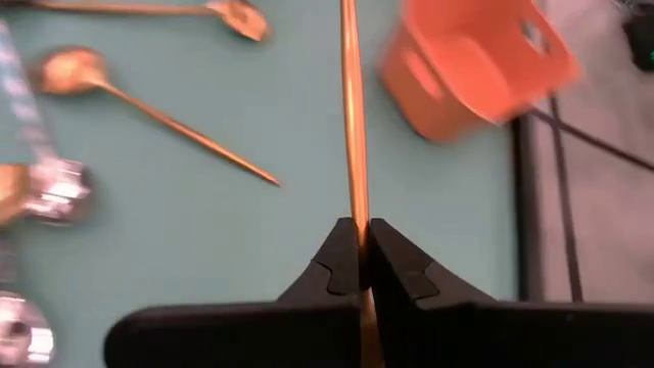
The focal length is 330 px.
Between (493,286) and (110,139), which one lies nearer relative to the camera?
(110,139)

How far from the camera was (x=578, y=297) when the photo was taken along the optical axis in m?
1.405

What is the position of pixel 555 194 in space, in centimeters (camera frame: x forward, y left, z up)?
(156.6, -109.1, -5.4)

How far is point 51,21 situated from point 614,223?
219.0cm

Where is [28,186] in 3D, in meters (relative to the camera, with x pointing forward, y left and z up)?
(0.208, 0.186, -0.002)

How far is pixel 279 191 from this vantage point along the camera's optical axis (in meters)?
0.283

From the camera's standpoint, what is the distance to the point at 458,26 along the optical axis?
1.349 feet

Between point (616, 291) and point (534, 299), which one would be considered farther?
point (616, 291)

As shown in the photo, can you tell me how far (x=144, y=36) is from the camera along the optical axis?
0.940 feet

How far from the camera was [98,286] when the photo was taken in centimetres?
21.8

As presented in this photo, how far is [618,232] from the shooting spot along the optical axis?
1638 mm

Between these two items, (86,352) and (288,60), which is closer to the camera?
(86,352)

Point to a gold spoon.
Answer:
[353, 123]

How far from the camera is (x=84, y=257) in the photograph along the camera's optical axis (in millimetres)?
221

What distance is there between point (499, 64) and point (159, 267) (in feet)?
1.458

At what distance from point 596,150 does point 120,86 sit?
2.244 metres

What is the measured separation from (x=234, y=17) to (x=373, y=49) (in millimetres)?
154

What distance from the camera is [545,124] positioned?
67.72 inches
